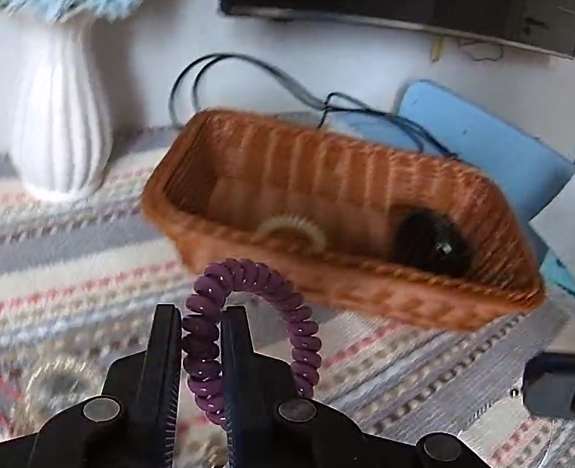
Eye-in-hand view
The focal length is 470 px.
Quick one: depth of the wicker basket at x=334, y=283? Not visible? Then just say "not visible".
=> I'd estimate 30.9cm.
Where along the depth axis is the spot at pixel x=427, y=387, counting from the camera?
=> Depth: 29.9cm.
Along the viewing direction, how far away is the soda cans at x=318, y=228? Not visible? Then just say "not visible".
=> not visible
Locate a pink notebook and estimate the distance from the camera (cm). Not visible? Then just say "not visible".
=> not visible
